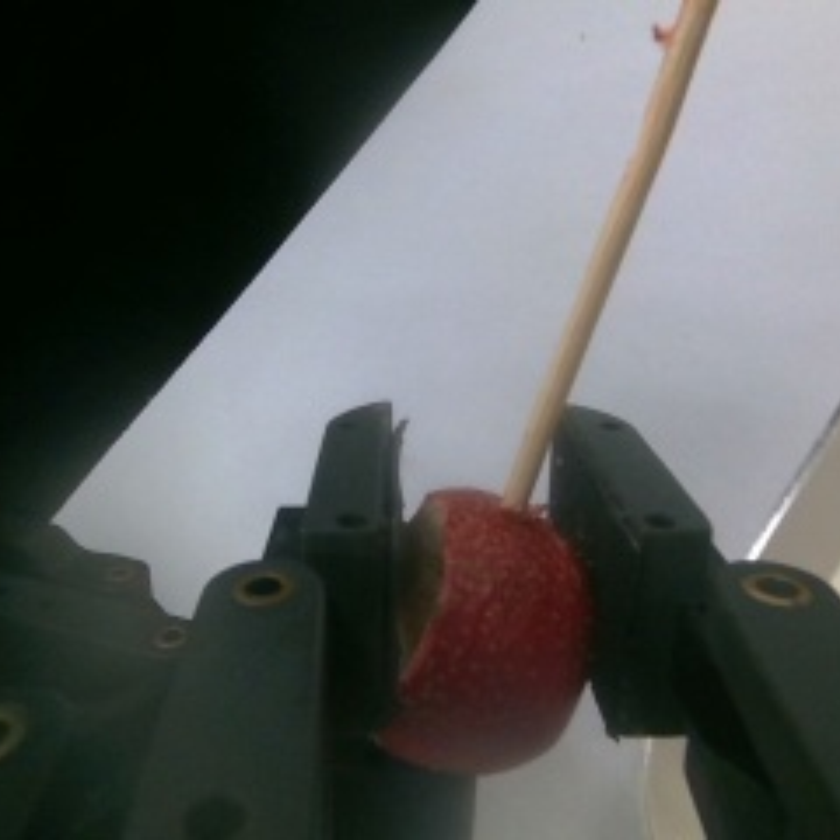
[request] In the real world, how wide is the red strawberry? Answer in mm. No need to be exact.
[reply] 20
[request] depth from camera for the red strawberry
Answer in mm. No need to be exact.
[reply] 81
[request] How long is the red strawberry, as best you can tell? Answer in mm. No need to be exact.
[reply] 29
